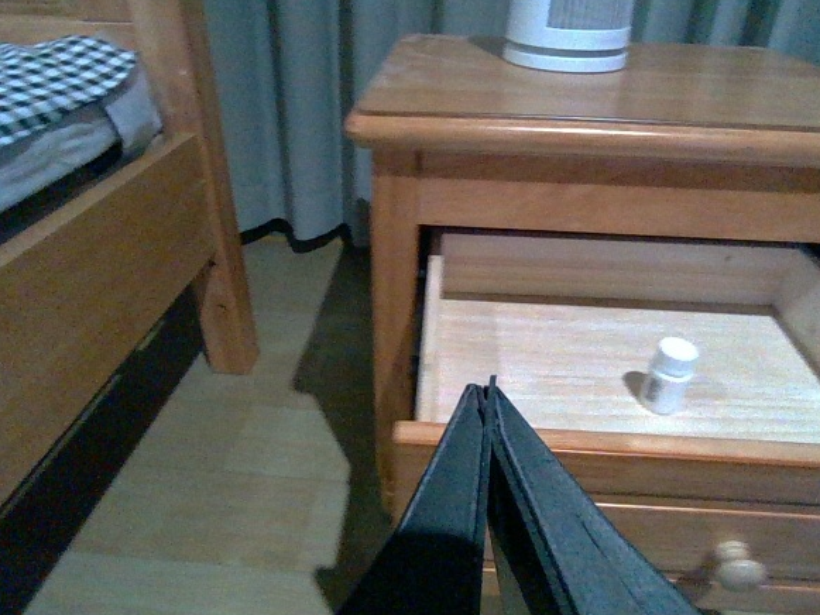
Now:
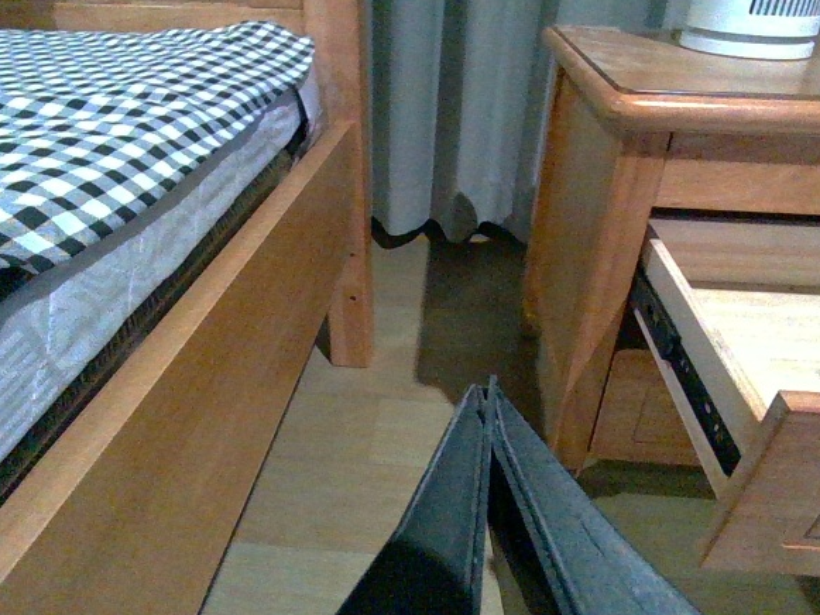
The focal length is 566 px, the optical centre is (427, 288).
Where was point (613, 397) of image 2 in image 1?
hidden
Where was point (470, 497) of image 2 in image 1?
on the gripper
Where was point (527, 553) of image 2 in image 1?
on the gripper
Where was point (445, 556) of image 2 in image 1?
on the gripper
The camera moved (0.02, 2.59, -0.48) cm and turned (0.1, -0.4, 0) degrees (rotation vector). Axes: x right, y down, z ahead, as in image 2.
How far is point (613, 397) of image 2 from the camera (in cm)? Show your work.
In image 1: hidden, so can't triangulate
Depth by eye ≈ 56.7 cm
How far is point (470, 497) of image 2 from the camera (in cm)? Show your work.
In image 1: it moves with the camera, so can't triangulate
Depth by eye ≈ 7.2 cm
